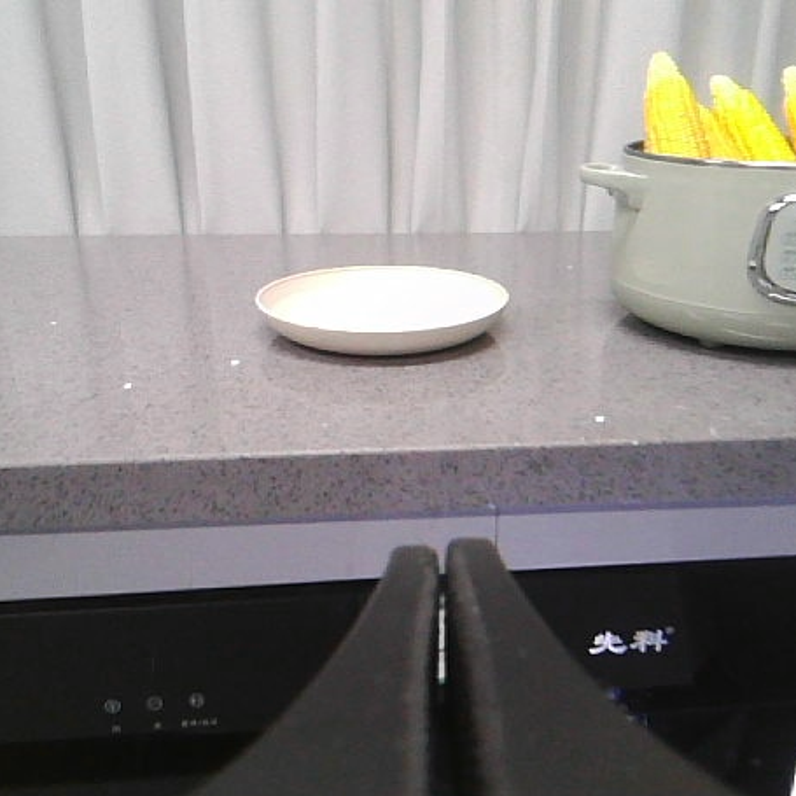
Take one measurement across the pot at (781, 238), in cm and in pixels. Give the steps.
True span ≈ 12.4 cm
Endpoints: (781, 349), (782, 163)
Apparent span = sqrt((782 - 781)^2 + (349 - 163)^2) = 186 px
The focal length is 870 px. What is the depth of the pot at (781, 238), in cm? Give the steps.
Distance = focal length * true span / apparent span = 870 * 12.4 / 186 = 58.0 cm
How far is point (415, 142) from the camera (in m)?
1.05
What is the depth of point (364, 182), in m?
1.06
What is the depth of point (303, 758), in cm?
6.9
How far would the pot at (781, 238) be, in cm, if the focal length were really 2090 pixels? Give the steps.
Distance = focal length * true span / apparent span = 2090 * 12.4 / 186 = 139.3 cm
